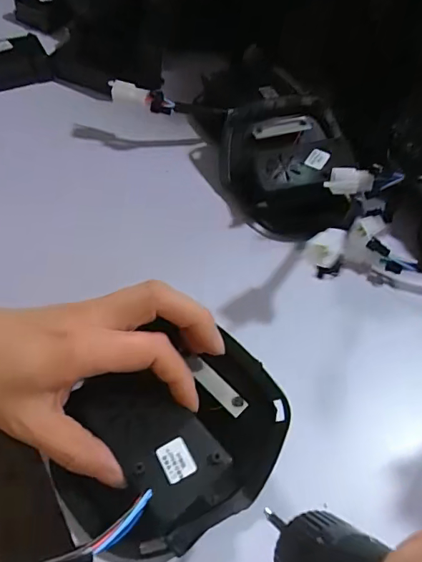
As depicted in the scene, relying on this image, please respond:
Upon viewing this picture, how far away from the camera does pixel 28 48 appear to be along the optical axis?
18.81 inches

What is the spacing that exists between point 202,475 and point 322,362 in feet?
0.415

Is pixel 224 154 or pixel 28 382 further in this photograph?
pixel 224 154

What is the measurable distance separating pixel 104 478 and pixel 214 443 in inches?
2.43

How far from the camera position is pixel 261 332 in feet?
1.068

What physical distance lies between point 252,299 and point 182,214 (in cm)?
20.0

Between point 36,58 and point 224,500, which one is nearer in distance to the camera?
point 224,500

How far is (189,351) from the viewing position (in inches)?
10.62

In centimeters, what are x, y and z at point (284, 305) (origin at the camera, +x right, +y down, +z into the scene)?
(5.7, 1.9, 33.9)

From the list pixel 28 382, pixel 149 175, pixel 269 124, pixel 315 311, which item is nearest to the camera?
pixel 28 382

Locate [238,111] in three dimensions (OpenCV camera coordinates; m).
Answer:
(0.025, -0.153, 0.396)

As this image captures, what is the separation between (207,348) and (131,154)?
0.256 m

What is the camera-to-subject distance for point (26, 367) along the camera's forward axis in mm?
230

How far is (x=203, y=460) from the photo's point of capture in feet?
0.784

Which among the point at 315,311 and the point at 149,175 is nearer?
the point at 315,311

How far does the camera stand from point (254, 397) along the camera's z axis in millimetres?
262

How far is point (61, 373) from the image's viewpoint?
9.09 inches

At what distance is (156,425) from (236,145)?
25.8 centimetres

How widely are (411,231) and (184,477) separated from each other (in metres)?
0.292

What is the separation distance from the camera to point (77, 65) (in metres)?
0.463

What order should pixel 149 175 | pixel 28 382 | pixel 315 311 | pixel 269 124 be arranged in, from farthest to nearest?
pixel 149 175 → pixel 269 124 → pixel 315 311 → pixel 28 382

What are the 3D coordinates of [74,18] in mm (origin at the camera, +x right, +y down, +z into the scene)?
(-159, -305, 512)

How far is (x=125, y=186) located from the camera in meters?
0.480
